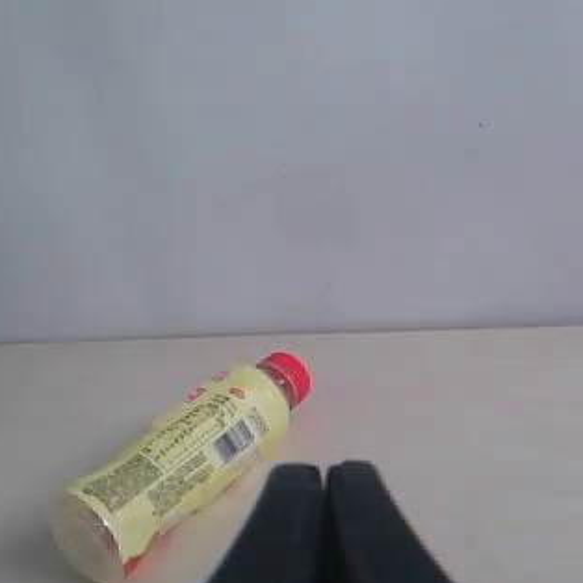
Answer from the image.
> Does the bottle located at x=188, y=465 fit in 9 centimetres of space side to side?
yes
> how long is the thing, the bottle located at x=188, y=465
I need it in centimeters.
approx. 20.2 centimetres
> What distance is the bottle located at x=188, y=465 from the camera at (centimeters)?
approx. 55.9 centimetres
